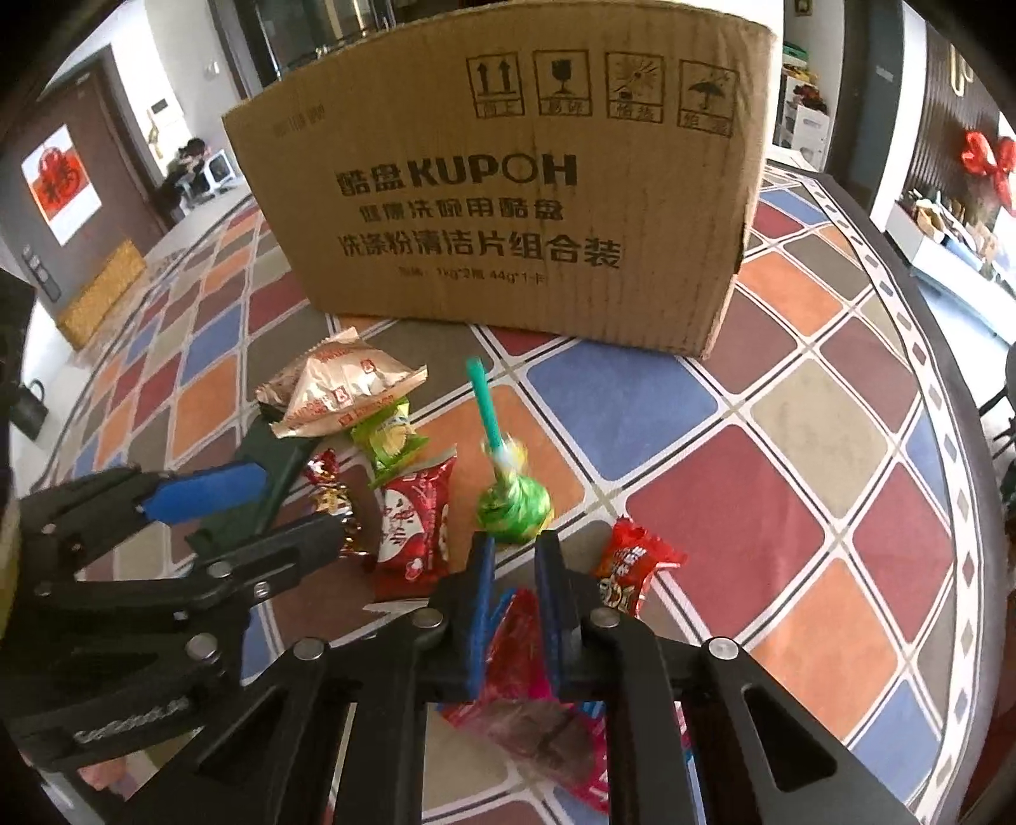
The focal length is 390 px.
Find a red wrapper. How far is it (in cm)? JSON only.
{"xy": [414, 545], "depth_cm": 12.4}
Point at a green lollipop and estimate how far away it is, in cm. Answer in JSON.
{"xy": [516, 508], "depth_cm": 12.2}
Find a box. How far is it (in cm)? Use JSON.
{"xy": [559, 164], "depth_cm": 10.6}
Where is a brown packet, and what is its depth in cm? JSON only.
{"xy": [340, 382], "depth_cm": 14.9}
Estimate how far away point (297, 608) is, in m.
0.134
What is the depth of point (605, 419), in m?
0.161
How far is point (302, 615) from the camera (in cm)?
13.2
